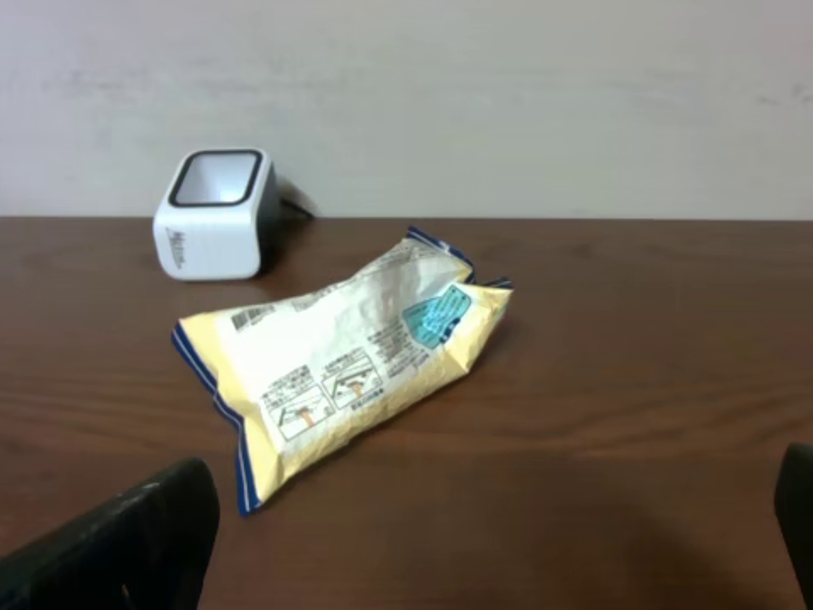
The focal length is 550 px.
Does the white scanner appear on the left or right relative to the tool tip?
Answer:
Left.
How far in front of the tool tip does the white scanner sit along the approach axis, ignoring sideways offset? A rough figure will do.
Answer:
About 38 centimetres.
